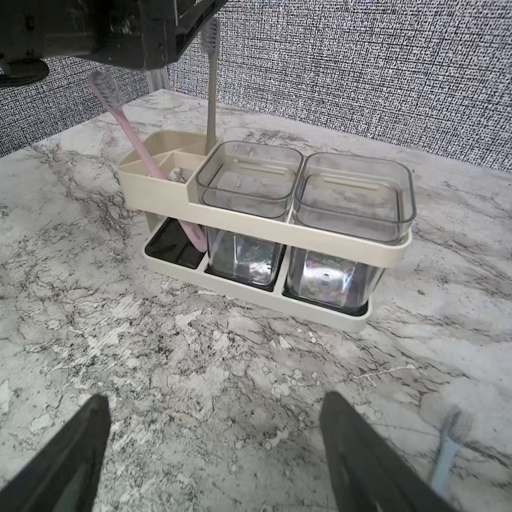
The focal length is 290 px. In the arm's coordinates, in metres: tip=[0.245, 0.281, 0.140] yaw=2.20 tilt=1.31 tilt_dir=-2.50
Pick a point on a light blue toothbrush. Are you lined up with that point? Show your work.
Light blue toothbrush: at (448, 448)
Where the gripper would land if lowered vertically: (230, 498)
Gap right in the image ≈ 0.144 m
Gap up in the image ≈ 0.023 m
Image right, in the arm's axes = (cos(yaw), sin(yaw)) = (cos(2.20), sin(2.20)) = (-0.589, 0.808)
Image up, in the arm's axes = (-sin(yaw), cos(yaw)) = (-0.808, -0.589)
Move = gap right × image right + gap up × image up = 0.144 × (-0.589, 0.808) + 0.023 × (-0.808, -0.589) = (-0.103, 0.103) m
Target = tip + move = (0.245, 0.281) + (-0.103, 0.103) = (0.142, 0.384) m
Length of the move = √((-0.103)² + 0.103²) = 0.146 m
Lined up (within 0.02 m)? 0.146 ≥ 0.02, so no
